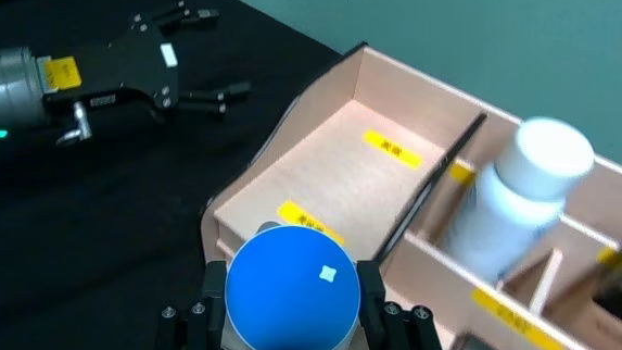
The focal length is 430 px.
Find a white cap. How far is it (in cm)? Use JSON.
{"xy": [548, 155], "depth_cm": 19.7}
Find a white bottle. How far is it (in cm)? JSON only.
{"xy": [515, 201], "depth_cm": 21.3}
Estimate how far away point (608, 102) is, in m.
0.395
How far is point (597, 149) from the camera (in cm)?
42.2
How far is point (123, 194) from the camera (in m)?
0.404
